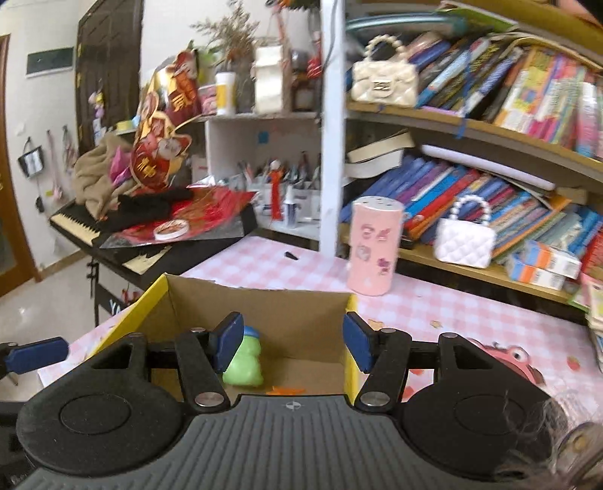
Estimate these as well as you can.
The depth of the spot at x=330, y=134 is 0.52 m.
For the spot at x=137, y=34 versus the spot at x=225, y=172, the deeper object is the spot at x=137, y=34.
Measured point to point, the spot at x=242, y=262 and the spot at x=137, y=34 are 1.49 m apart.
The depth of the spot at x=242, y=262 is 0.60 m.
Measured from the camera, the spot at x=368, y=142 sits behind the spot at x=340, y=334 by 0.27 m.
The spot at x=106, y=100 has a depth from the camera of 1.36 m.
Measured point to point, the spot at x=106, y=100 and the spot at x=330, y=134 are 1.73 m apart.
The real-world distance between the spot at x=368, y=142 and the spot at x=225, y=172 is approximately 0.45 m.
